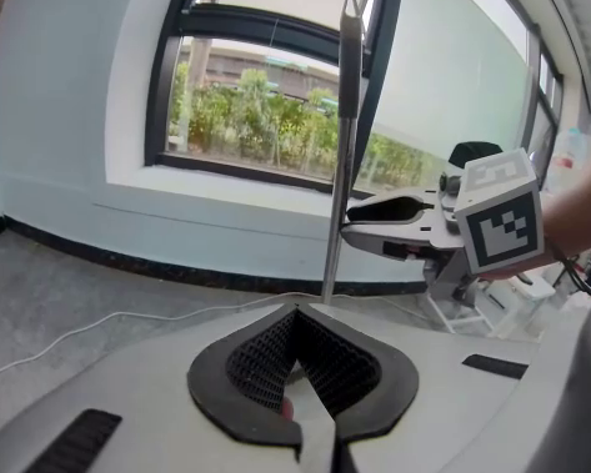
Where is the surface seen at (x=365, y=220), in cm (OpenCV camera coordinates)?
(8.7, -1.9, 22.6)

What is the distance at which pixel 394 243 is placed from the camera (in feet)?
0.573

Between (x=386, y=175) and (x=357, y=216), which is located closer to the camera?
(x=357, y=216)

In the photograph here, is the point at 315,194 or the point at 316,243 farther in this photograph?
the point at 315,194

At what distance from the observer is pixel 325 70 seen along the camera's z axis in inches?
25.82

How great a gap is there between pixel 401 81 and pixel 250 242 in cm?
103.2

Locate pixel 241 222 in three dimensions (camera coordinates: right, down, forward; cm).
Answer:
(-17.4, -4.3, 59.8)

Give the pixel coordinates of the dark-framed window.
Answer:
[263,119]

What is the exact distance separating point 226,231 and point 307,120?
2.034 feet

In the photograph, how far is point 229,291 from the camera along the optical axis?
2.393 feet

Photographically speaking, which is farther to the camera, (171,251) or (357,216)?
(171,251)

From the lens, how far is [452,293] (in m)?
0.164

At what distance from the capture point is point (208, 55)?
55.8cm

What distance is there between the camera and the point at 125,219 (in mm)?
524

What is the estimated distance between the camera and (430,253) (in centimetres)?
15.5

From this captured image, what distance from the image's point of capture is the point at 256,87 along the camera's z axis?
2.197 feet

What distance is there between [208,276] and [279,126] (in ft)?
2.346

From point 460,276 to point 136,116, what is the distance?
0.952m
